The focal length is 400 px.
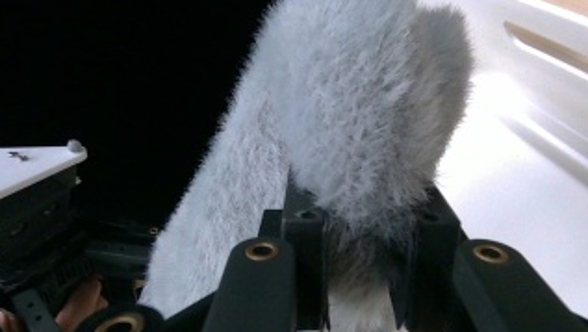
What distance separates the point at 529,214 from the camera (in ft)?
0.733

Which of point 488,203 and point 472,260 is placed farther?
point 488,203

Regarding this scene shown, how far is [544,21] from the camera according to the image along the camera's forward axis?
0.543 ft

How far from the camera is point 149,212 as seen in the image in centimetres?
100.9

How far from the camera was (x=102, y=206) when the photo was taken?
0.948 meters

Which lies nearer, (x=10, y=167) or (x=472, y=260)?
(x=472, y=260)

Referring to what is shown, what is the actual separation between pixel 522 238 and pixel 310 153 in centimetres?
19.0

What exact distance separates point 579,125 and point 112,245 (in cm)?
28.3

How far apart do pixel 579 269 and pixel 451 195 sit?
0.083 meters

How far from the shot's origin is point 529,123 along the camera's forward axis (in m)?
0.243

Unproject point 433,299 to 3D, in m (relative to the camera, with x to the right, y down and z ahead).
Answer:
(0.027, 0.026, 0.077)

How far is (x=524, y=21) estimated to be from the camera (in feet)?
0.590

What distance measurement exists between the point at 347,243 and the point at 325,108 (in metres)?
0.029

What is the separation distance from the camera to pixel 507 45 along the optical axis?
21.5cm

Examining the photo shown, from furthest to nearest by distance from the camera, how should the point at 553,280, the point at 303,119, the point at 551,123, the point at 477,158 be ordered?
1. the point at 477,158
2. the point at 551,123
3. the point at 553,280
4. the point at 303,119

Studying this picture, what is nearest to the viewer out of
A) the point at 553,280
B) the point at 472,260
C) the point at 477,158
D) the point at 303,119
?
the point at 472,260

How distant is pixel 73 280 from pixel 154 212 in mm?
791

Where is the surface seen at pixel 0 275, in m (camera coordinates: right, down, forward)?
(-0.156, 0.058, 0.222)

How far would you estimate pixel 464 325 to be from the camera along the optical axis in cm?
6.4

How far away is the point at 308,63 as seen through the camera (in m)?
0.086

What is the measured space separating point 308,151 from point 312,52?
21 mm

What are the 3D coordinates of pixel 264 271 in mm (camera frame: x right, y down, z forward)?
(-5, 17, 64)
